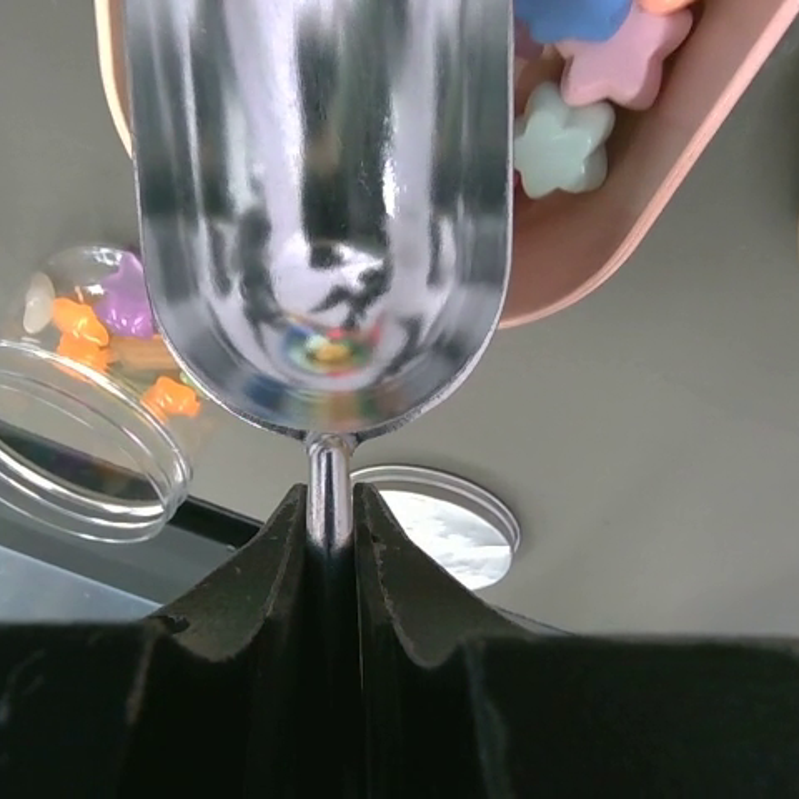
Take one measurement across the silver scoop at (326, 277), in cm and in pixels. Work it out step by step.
True span ≈ 5.6 cm
Opposite edges: (147, 277), (506, 277)
Span in pixels = 506 - 147 = 359 px
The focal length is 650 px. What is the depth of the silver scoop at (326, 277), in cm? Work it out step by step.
Depth = focal length · true span / span in pixels = 650 · 5.6 / 359 = 10.1 cm
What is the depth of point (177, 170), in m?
0.096
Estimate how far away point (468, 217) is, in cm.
9.8
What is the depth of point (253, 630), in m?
0.070
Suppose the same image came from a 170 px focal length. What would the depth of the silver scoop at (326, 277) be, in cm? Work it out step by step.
Depth = focal length · true span / span in pixels = 170 · 5.6 / 359 = 2.7 cm
